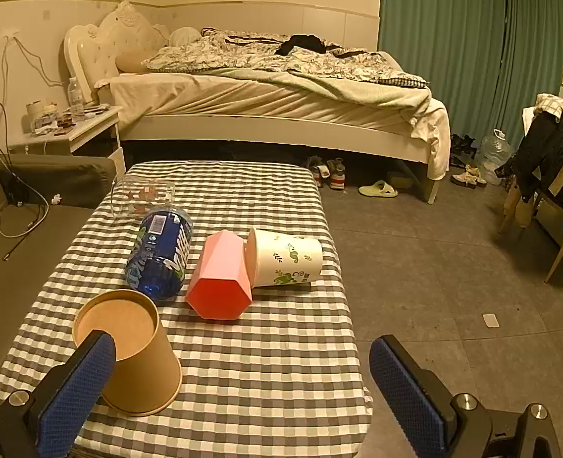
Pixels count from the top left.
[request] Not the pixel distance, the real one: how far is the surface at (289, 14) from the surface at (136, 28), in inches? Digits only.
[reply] 54.4
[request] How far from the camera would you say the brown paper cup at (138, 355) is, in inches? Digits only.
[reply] 7.4
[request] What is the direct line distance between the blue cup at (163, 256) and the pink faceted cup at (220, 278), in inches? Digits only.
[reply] 2.8
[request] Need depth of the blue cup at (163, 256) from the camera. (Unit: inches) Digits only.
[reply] 12.0
